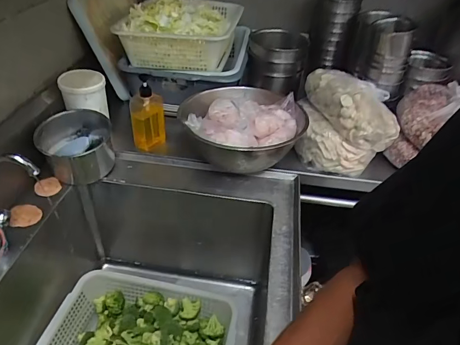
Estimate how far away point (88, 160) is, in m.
0.856
